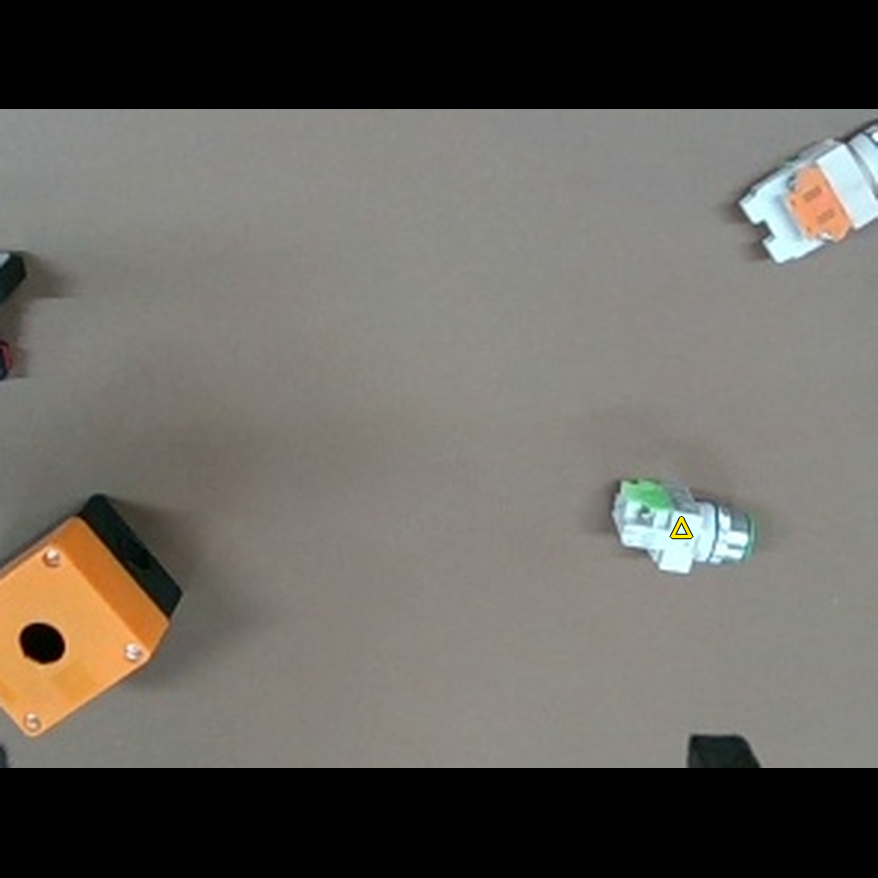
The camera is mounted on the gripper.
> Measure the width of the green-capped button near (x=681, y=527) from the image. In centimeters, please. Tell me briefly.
Looks like 3.9 cm.
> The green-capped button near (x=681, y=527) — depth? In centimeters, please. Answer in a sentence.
That's 53.2 cm.
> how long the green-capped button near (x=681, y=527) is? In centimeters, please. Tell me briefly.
About 6.8 cm.
